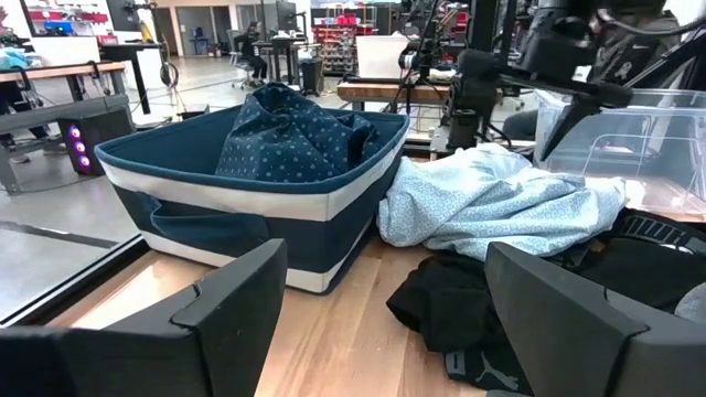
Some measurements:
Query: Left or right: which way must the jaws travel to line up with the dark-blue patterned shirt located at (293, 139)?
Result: Left
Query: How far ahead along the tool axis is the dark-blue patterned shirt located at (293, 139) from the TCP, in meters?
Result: 0.284 meters
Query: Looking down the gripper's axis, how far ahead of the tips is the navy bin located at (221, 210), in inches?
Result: 7.6 inches
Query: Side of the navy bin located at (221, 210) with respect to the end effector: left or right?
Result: Left
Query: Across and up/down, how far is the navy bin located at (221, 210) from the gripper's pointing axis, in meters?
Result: Left: 0.128 meters, down: 0.057 meters
